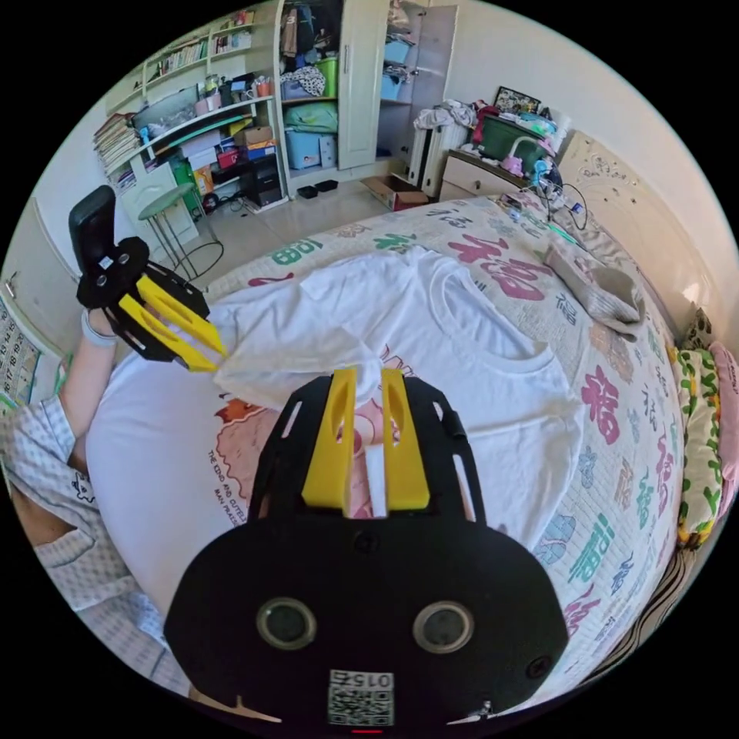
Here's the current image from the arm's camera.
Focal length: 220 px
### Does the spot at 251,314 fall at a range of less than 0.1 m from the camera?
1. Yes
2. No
2

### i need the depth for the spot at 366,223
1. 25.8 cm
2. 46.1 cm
2

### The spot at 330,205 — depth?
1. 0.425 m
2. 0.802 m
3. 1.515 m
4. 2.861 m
3

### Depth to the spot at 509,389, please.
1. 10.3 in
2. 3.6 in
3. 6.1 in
1

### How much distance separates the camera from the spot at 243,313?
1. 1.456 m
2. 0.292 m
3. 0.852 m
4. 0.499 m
2

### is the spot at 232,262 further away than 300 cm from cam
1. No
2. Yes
1

